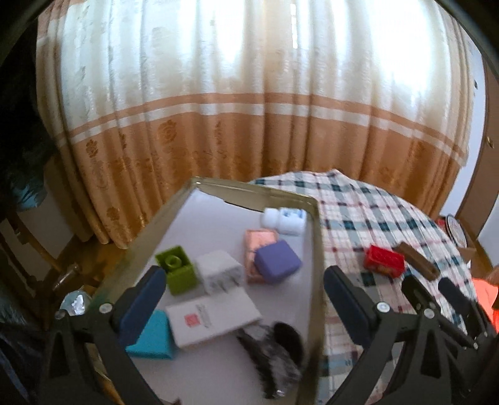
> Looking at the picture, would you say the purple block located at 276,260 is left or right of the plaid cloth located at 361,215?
Left
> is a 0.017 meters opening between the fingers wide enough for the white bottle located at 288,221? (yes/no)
No
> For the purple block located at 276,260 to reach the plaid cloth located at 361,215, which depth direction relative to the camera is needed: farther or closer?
Farther
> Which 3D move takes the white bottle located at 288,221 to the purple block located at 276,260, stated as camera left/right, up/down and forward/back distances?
Left by 0.025 meters, down by 0.038 meters, back by 0.056 meters
